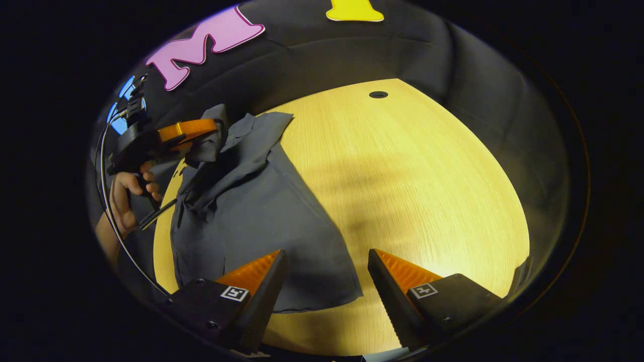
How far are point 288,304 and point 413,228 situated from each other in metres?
0.211

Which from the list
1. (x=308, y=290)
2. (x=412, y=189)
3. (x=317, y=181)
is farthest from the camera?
(x=317, y=181)

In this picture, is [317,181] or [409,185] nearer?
[409,185]

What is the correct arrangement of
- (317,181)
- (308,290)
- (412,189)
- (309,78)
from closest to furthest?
(308,290) → (412,189) → (317,181) → (309,78)

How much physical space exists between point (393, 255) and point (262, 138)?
1.252 feet

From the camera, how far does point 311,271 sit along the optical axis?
0.187 metres

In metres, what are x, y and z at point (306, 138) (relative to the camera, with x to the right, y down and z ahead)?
(-0.037, -0.121, 0.352)

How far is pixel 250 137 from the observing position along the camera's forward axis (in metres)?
0.399

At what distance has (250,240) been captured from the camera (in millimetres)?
240

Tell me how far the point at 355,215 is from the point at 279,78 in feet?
1.637

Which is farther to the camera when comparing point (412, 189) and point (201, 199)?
point (201, 199)

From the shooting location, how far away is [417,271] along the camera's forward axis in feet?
0.285

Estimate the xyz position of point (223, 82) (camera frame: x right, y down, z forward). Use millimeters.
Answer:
(-311, -363, 327)

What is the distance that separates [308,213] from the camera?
0.781 feet

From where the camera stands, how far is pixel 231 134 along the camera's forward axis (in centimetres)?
50.7

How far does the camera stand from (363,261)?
0.595 ft

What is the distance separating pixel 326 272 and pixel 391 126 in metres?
0.322

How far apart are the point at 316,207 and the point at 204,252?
0.282 m

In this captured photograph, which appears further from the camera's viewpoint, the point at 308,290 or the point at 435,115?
the point at 435,115

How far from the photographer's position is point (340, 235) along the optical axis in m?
0.207

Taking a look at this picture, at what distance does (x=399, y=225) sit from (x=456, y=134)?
0.254 m

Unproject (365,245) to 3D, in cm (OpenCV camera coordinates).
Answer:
(5.6, 9.0, 19.3)

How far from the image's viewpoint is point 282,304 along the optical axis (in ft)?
0.540
